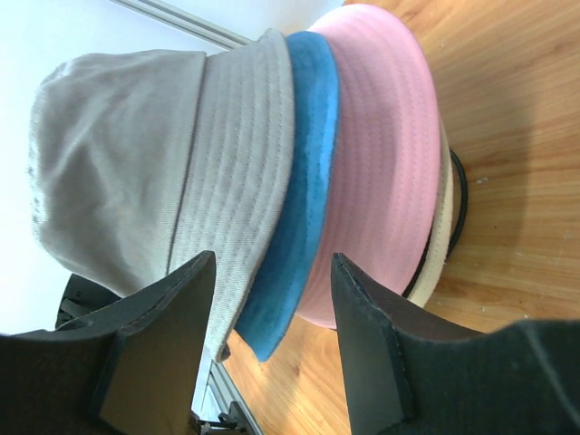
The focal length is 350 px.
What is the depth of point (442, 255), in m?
0.20
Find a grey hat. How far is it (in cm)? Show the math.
Position in the image: (161, 149)
Edge pixels: (33, 190), (284, 196)
Size in the image = sqrt((284 - 33)**2 + (196 - 190)**2) = 251 px
Physical size ~ 12.5 cm
Depth = focal length * physical size / size in the image = 350 * 12.5 / 251 = 17.4 cm
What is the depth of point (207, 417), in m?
0.75
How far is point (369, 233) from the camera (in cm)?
19.2
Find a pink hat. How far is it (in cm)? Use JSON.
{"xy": [387, 154], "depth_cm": 18.9}
